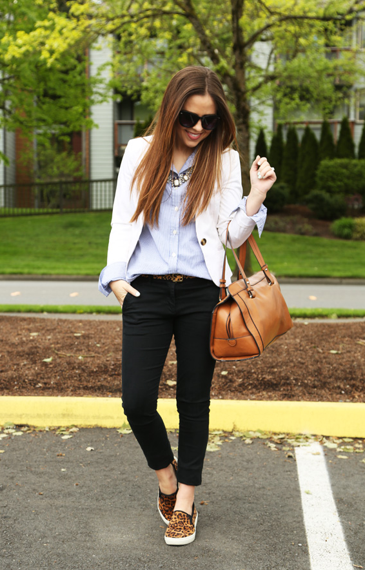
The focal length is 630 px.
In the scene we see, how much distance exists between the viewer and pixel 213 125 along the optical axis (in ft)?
8.63

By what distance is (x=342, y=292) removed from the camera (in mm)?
12480

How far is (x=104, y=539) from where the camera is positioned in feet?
8.88

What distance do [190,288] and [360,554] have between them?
4.30 feet

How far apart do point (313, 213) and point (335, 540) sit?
23608 millimetres

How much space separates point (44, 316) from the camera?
809 centimetres

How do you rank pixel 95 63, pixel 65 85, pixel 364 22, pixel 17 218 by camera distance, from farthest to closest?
pixel 95 63 → pixel 17 218 → pixel 65 85 → pixel 364 22

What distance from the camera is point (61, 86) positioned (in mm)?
18802

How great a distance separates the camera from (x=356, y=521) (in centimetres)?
292

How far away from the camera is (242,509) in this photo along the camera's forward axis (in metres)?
3.04

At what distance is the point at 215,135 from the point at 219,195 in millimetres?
268

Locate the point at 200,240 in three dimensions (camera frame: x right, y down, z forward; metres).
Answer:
(0.08, -0.19, 2.65)

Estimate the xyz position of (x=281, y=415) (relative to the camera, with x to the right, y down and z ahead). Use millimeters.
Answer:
(636, 838, 4036)

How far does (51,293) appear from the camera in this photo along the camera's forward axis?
1160 cm

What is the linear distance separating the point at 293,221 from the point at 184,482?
2185cm

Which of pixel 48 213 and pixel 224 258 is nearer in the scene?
pixel 224 258

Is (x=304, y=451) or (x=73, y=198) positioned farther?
(x=73, y=198)

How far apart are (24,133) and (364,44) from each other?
10.5 metres

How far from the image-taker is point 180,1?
32.2 ft

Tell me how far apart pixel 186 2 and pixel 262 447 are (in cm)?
850

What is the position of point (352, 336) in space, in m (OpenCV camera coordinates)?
(1.67, 0.50, 6.18)

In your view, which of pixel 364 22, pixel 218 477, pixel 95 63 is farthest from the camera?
pixel 95 63
